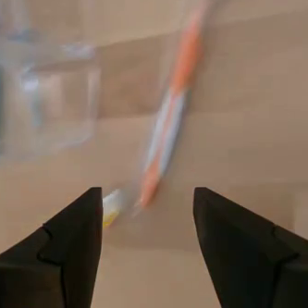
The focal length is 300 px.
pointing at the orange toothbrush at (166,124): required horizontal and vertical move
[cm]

right: 1.6 centimetres, up: 0.5 centimetres

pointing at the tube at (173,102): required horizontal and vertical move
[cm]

right: 1.9 centimetres, up: 1.8 centimetres

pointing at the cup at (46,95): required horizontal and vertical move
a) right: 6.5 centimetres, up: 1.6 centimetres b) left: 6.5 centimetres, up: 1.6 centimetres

b

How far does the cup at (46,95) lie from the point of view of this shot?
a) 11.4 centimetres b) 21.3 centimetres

b

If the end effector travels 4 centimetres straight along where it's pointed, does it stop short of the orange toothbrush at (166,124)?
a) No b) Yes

b

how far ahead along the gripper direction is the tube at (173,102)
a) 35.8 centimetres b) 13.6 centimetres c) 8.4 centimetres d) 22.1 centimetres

c

